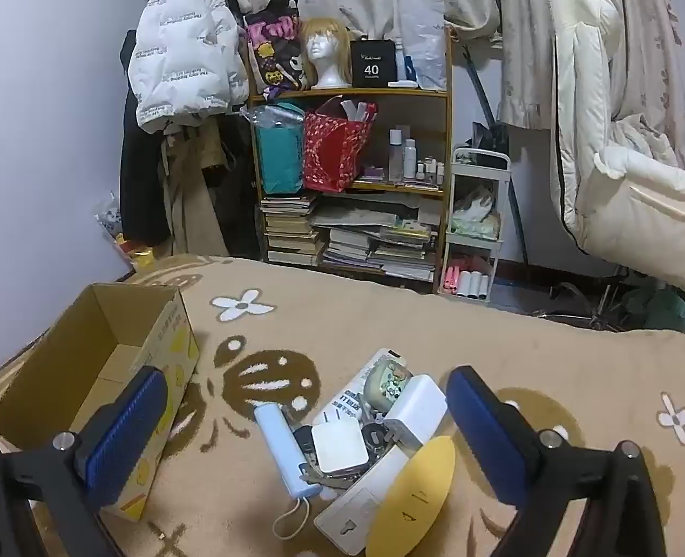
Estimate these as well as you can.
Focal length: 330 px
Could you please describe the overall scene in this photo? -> Two dark gripper fingers with blue pads reach over a tan patterned blanket, where a pile of small items lies beside an open box. Behind it are a shelf holding bags, bottles and stacks of papers, a small white rack, and some hanging coats and fabric.
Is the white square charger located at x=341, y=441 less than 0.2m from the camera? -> Nope.
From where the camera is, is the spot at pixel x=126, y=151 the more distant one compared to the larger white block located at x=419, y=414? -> Yep.
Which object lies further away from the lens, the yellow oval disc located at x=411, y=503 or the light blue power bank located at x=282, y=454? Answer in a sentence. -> Of the yellow oval disc located at x=411, y=503 and the light blue power bank located at x=282, y=454, the one farther from the camera is the light blue power bank.
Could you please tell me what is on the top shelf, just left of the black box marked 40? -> A mannequin head with a blond wig
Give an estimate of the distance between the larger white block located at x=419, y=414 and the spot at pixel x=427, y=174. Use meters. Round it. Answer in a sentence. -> As the crow flies, the larger white block located at x=419, y=414 to the spot at pixel x=427, y=174 is 0.99m.
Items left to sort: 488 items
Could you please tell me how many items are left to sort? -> There are 488 items left to sort.
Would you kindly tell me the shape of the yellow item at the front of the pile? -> A long oval
